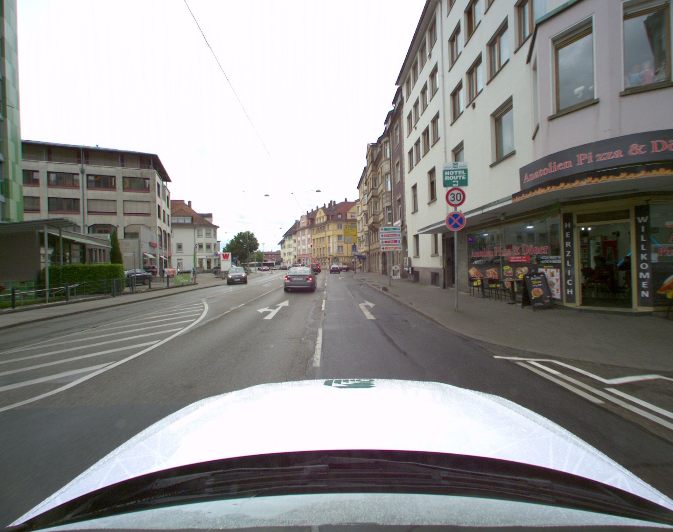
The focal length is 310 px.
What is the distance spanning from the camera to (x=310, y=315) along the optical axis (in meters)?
9.61

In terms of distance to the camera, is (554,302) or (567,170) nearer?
(567,170)

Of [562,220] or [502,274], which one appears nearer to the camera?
[562,220]

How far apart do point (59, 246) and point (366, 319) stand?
24482mm

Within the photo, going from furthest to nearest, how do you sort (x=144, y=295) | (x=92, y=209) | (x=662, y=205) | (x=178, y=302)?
(x=92, y=209) > (x=144, y=295) > (x=178, y=302) > (x=662, y=205)

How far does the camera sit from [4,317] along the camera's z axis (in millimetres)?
11346

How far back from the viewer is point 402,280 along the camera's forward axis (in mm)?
24401

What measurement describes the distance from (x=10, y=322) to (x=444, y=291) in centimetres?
1606

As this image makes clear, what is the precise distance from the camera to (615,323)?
6.62 meters

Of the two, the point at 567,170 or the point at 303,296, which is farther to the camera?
the point at 303,296

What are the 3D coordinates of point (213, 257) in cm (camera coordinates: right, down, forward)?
(-2854, -208, 7299)

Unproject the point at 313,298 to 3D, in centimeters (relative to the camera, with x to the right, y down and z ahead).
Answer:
(-100, 143, 1377)

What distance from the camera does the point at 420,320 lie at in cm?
895

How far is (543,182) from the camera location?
6.99m

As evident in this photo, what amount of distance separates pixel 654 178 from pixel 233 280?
27748mm

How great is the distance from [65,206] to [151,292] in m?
28.2

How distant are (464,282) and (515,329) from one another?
309 inches

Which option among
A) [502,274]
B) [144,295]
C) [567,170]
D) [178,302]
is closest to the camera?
[567,170]

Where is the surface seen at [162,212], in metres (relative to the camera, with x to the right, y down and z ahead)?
(-26.56, -8.11, 47.88)

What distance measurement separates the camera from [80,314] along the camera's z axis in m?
12.0

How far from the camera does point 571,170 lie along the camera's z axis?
6627 millimetres

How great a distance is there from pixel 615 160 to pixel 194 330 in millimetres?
9849

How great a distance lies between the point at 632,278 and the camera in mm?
7234
